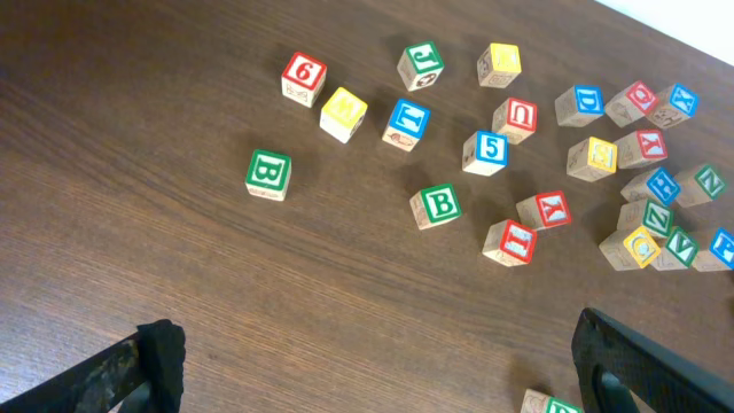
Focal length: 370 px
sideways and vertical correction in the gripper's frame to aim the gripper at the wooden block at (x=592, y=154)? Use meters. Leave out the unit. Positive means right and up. (0.217, -0.039)
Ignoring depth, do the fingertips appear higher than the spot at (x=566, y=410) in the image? yes
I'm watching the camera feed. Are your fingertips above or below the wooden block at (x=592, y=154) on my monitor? below
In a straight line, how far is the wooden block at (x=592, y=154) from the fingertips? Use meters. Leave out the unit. 0.351
